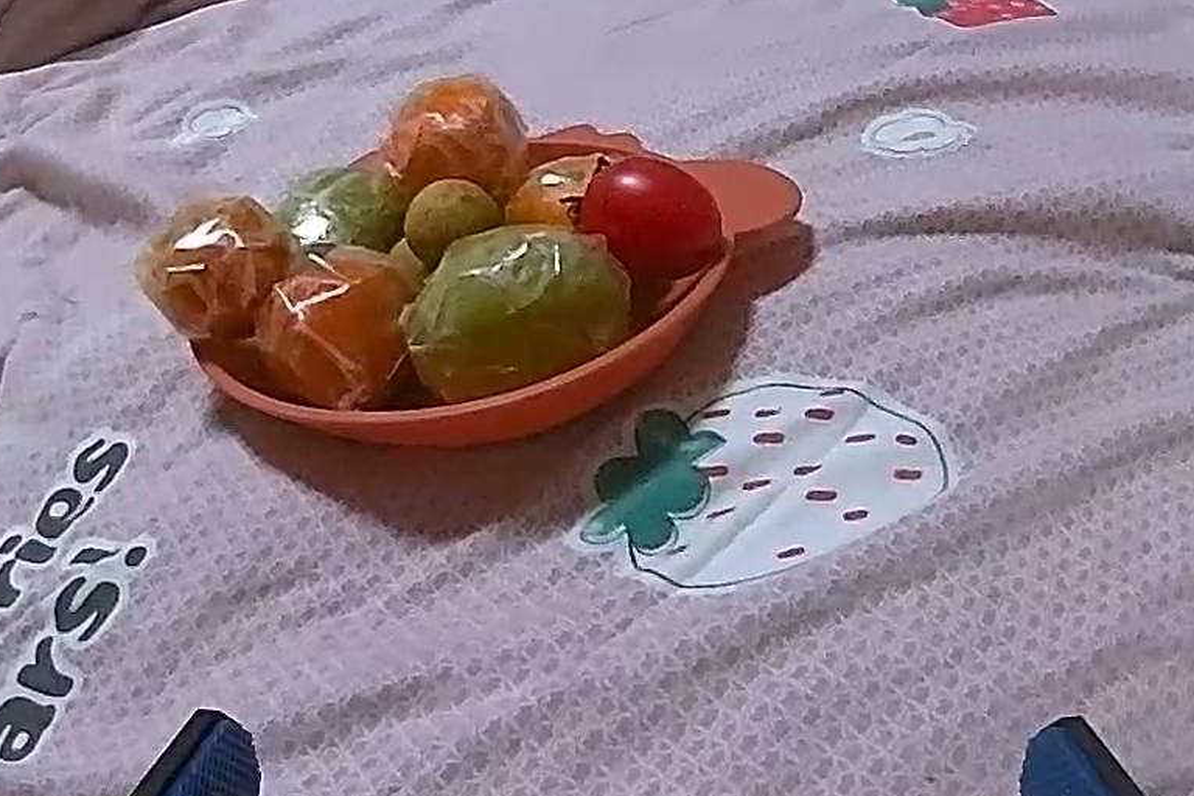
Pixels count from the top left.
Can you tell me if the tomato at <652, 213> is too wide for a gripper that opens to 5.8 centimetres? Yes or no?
no

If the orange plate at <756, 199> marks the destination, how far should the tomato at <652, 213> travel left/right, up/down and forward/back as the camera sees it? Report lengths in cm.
2.7 centimetres to the right, 1.2 centimetres up and 2.8 centimetres forward

